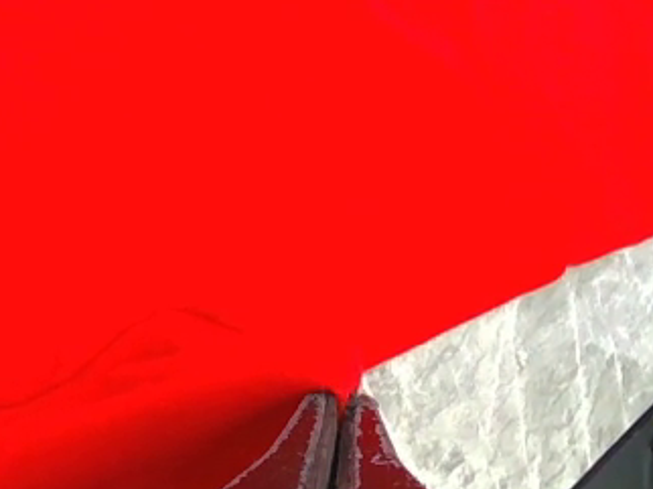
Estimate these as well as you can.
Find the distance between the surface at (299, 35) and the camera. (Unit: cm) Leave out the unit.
31

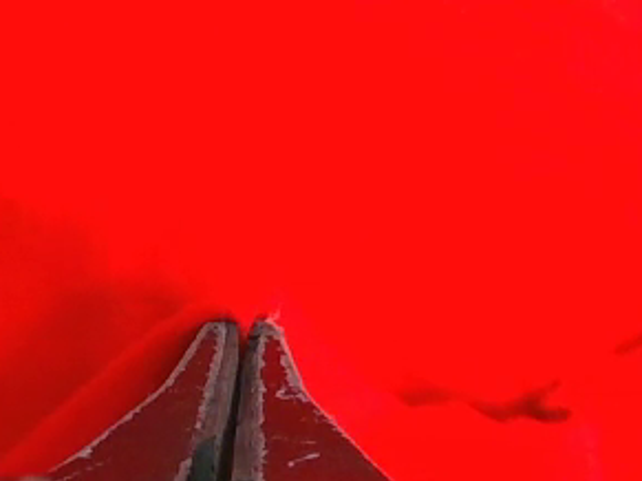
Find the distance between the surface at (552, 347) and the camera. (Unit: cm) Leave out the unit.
37

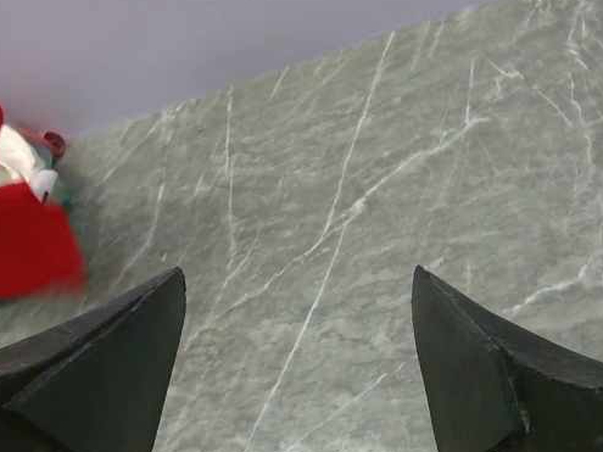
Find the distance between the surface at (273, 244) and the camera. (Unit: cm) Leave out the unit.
48

